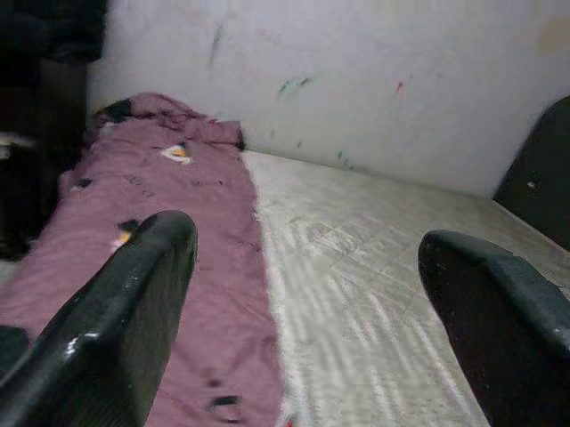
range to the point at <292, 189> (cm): 121.1
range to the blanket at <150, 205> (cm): 84.3
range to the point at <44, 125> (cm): 96.3
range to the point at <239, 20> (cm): 123.8
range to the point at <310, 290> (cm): 76.2
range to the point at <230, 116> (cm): 138.6
